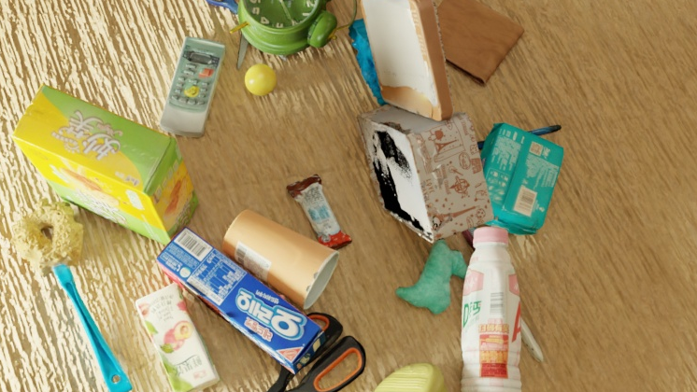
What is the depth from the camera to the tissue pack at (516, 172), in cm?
105.6
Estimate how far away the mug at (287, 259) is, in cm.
100.5
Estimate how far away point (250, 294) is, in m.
0.95
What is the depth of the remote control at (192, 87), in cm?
109.9
